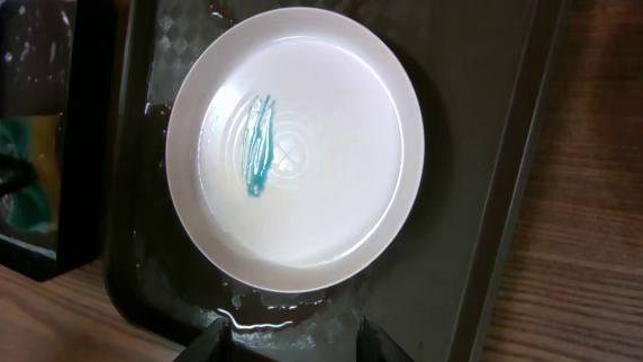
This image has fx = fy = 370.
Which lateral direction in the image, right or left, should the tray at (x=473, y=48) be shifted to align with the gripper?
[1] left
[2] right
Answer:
[1]
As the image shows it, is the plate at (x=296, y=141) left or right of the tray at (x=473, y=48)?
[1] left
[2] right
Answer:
[1]
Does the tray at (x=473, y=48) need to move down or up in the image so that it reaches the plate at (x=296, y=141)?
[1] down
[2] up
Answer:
[1]
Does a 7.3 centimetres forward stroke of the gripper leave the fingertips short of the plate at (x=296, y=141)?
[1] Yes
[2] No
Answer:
[1]
